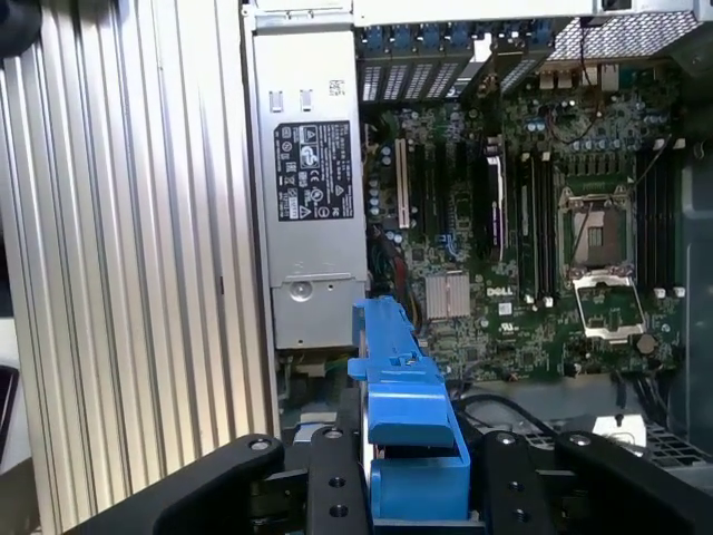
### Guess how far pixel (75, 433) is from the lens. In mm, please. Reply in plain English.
Somewhere near 489 mm.

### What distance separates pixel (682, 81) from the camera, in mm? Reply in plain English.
433 mm or so.

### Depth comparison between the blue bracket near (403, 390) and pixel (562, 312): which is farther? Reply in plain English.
Farther: pixel (562, 312)

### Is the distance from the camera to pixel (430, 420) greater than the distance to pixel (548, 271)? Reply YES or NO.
NO

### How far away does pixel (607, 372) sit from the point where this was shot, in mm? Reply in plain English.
It's 468 mm away.

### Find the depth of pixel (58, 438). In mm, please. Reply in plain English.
Maybe 490 mm.

